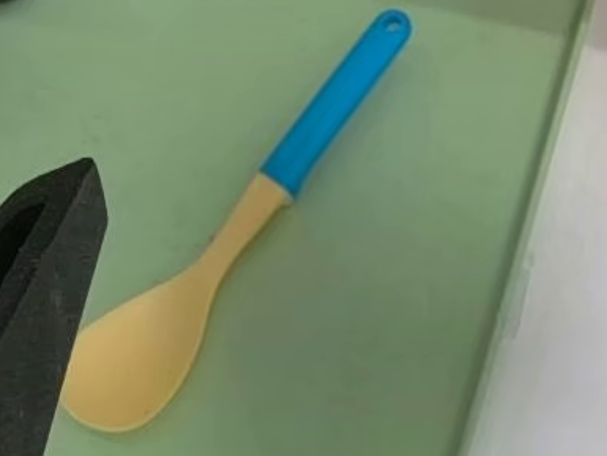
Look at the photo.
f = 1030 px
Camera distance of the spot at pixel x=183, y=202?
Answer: 37.9 cm.
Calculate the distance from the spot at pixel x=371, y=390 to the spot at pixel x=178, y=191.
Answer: roughly 10.3 cm
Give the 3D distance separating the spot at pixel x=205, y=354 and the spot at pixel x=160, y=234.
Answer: Looks like 4.9 cm.
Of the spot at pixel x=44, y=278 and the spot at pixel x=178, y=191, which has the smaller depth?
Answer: The spot at pixel x=44, y=278, it seems.
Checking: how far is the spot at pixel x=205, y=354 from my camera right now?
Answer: Close to 35.6 cm.
